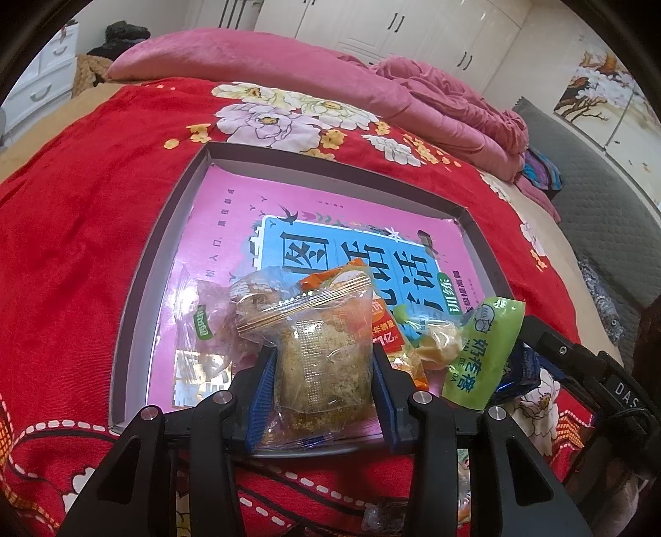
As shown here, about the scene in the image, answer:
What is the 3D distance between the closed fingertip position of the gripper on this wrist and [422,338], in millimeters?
63

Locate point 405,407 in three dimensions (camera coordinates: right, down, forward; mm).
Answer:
(26, 40, 73)

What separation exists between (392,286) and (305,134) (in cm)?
22.3

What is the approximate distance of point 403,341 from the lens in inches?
5.49

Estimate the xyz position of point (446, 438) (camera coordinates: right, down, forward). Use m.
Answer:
(0.034, 0.043, 0.056)

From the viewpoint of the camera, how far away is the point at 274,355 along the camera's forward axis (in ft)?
0.329

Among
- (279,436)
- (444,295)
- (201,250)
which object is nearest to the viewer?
(279,436)

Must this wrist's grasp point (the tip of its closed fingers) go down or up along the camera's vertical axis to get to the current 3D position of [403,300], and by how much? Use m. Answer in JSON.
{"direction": "up", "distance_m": 0.022}

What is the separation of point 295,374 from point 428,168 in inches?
13.91

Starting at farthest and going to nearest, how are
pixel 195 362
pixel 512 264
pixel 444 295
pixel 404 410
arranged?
pixel 512 264
pixel 444 295
pixel 195 362
pixel 404 410

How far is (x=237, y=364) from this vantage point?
0.410 ft

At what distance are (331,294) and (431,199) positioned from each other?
0.223 meters

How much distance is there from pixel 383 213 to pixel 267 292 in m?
0.180

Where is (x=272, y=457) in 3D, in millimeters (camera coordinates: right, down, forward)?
(-21, 68, 82)

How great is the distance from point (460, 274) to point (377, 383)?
7.76 inches

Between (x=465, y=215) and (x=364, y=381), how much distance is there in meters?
0.267

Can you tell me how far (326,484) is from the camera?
0.337 feet

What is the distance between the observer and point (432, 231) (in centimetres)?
26.4

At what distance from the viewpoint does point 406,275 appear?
21.0 cm

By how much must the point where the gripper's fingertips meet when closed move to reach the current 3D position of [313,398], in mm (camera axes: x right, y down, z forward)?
(-5, 11, -37)

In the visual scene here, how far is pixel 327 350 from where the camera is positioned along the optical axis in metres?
0.099

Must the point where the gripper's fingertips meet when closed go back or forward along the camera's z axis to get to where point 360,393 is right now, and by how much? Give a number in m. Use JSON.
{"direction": "back", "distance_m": 0.031}

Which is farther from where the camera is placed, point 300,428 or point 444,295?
point 444,295

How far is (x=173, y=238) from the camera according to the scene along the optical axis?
14.8 centimetres

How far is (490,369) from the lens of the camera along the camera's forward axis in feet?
0.447

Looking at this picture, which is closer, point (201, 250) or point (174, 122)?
point (201, 250)

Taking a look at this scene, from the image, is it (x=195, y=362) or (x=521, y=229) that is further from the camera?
(x=521, y=229)
